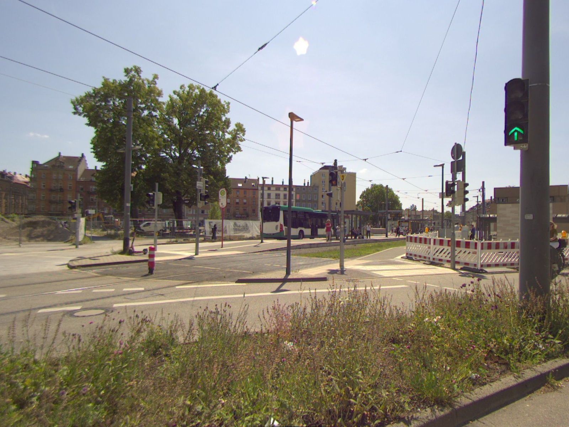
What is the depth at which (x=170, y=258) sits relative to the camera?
14.6 meters

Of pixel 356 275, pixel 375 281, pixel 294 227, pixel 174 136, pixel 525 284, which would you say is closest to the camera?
pixel 525 284

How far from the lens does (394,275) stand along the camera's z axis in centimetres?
1040

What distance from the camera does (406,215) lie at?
59.8 meters

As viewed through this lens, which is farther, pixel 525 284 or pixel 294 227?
pixel 294 227

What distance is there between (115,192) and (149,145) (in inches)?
294

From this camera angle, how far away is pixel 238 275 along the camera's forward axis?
10.0 meters

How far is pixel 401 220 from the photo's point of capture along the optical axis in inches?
2706

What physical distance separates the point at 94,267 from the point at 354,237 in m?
24.3

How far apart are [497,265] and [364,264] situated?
5.22 metres

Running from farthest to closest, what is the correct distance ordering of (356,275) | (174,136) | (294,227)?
(174,136), (294,227), (356,275)

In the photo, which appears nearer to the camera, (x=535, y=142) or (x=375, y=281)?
(x=535, y=142)

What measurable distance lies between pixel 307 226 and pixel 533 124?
30.7 metres

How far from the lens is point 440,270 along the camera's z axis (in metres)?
11.7

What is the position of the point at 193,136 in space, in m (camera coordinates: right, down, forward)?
(-11.87, -9.74, 46.45)

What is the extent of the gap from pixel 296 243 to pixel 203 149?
98.3 ft

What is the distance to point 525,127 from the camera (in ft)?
13.9

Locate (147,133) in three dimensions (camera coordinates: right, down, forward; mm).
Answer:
(-15722, -8847, 40940)

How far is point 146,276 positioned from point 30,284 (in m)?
2.69

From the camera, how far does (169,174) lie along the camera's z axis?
142 feet

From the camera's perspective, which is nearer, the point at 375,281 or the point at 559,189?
the point at 375,281

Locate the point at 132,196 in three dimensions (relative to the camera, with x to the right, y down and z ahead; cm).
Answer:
(-1867, -192, 4390)

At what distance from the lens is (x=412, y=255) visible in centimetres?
1529
